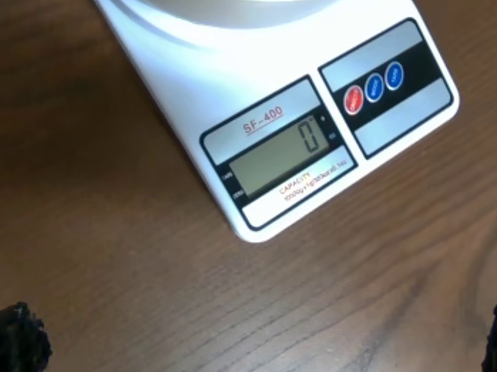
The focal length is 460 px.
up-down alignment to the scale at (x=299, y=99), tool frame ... up 0.3 centimeters
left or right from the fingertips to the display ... right
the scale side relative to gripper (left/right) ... right
